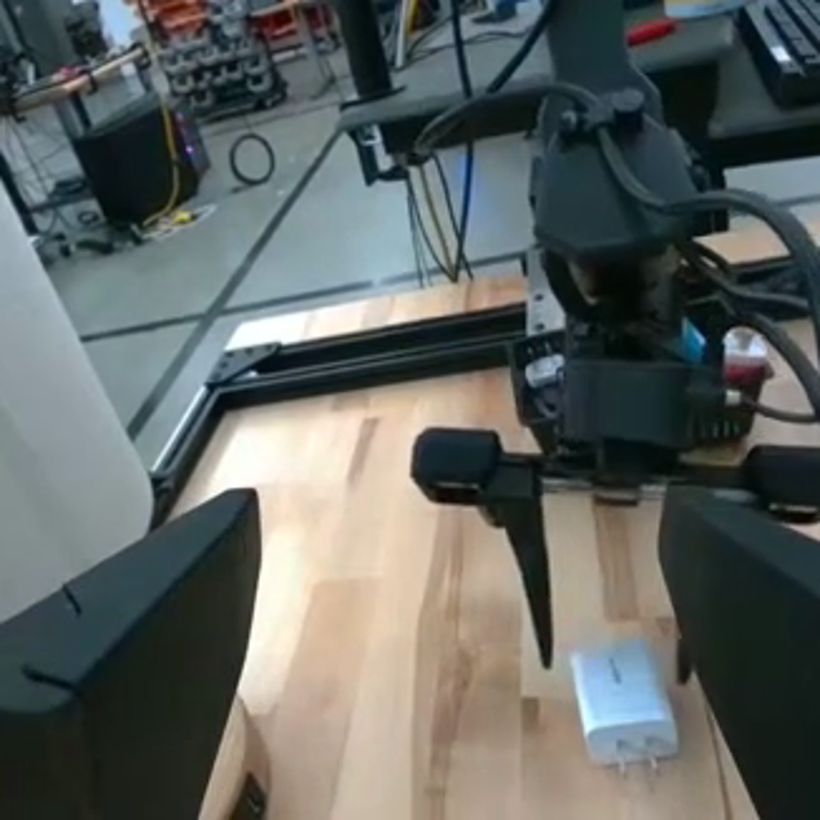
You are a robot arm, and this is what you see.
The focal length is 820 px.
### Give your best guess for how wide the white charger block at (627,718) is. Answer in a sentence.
The white charger block at (627,718) has a width of 1.4 in.

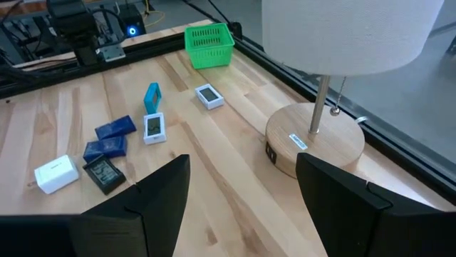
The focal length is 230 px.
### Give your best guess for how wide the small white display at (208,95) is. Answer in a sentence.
The small white display at (208,95) has a width of 1.5 in.

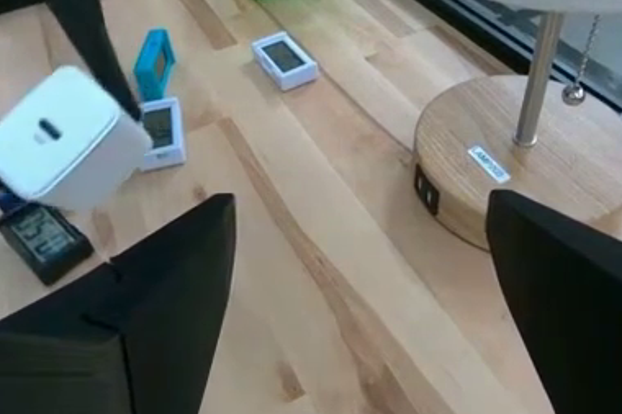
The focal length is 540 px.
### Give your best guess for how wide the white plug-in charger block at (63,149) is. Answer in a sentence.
The white plug-in charger block at (63,149) has a width of 1.5 in.

